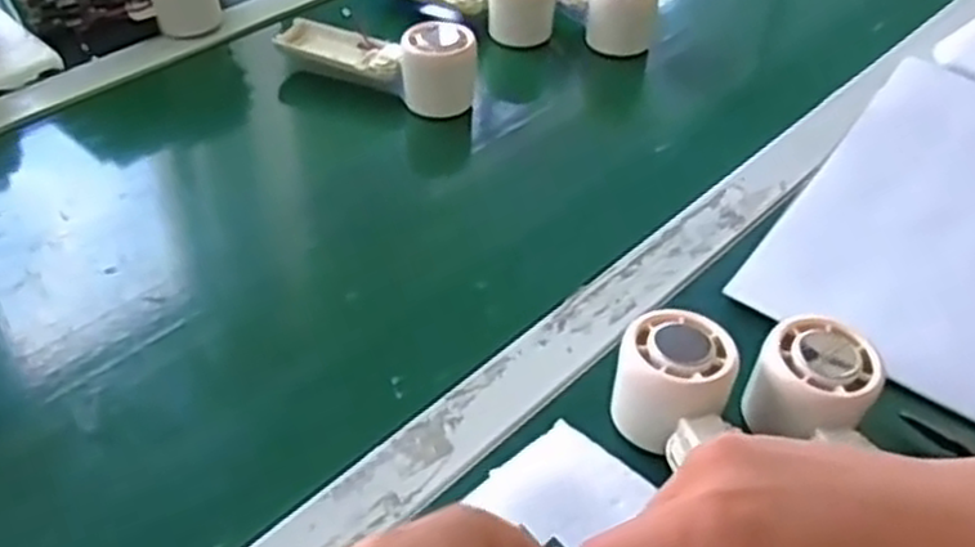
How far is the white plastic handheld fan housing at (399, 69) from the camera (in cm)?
71.0
